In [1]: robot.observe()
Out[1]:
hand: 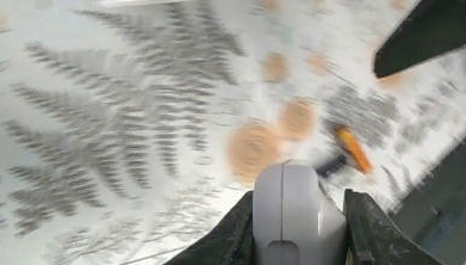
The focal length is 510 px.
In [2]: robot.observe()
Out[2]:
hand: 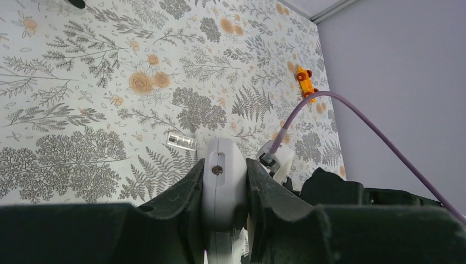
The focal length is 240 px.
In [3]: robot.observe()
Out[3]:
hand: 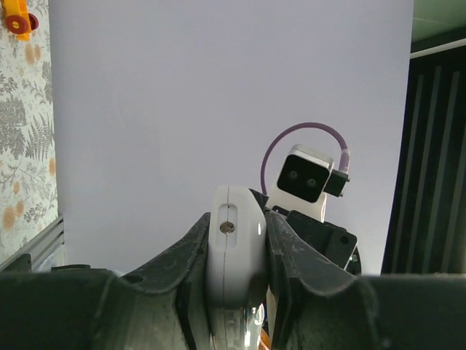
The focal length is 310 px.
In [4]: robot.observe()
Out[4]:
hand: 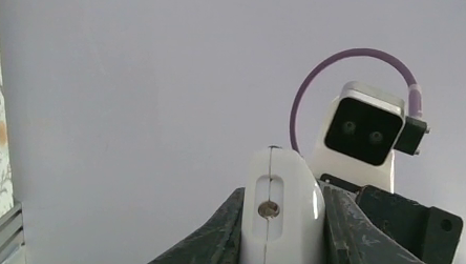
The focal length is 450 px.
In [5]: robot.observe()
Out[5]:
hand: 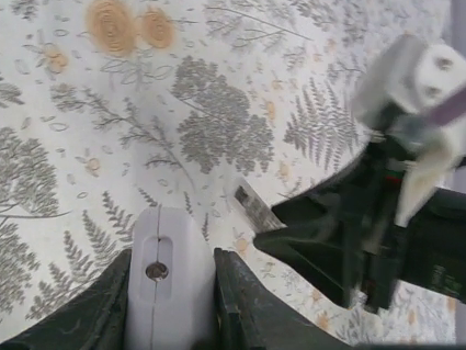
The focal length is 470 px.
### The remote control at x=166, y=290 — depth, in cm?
Roughly 10.0 cm from the viewpoint.

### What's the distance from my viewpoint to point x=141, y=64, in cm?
Depth: 32.8 cm.

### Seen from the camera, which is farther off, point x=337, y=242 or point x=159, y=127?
I'd go with point x=159, y=127.

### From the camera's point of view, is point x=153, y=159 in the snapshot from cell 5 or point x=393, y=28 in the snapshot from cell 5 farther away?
Probably point x=393, y=28 in the snapshot from cell 5.

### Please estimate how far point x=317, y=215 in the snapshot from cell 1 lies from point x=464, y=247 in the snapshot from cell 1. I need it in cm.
Around 43.7 cm, point to point.

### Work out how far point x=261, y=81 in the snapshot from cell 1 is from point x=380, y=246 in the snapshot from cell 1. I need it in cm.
I get 23.8 cm.

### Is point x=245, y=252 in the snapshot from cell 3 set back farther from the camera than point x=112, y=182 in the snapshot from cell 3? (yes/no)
No

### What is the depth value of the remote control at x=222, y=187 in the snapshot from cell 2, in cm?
Looks like 10.0 cm.

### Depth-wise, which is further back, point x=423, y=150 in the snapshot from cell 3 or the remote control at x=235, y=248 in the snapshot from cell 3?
Point x=423, y=150 in the snapshot from cell 3 is the farther one.

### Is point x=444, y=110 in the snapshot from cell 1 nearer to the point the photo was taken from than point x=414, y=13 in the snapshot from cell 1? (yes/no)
No

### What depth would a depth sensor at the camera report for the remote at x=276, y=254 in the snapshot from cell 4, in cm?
The camera is 9.7 cm from the remote at x=276, y=254 in the snapshot from cell 4.

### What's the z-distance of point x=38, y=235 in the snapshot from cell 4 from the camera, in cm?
The depth is 82.8 cm.

